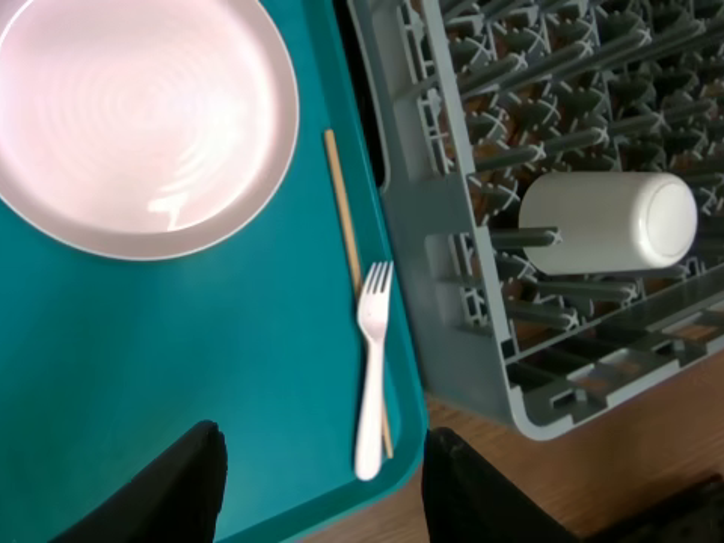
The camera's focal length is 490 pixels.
> Let me know the depth of the fork near <373, 347>. [centimeters]
Approx. 34.3 cm
> Compute the depth of pixel <635, 331> in camera coordinates. [centimeters]
Approx. 39.4 cm
> From where this photo was taken, how far away is the teal tray near <68, 376> (centimeters)?
Approx. 27.8 cm
> What's the depth of pixel <246, 447> in this frame (centimeters)?
Approx. 32.4 cm
> Which one is closer to the lens, the wooden stick near <344, 227> or the plate near <124, 122>, in this image?
The plate
> What's the range from the camera to pixel <276, 107> (centimeters)?
Approx. 31.3 cm
> Determine the distance from the wooden stick near <344, 227> to the plate near <124, 122>. [centimeters]
Approx. 15.4 cm
> Does the camera see pixel <442, 418> from a shorter distance than pixel <659, 227>?
No
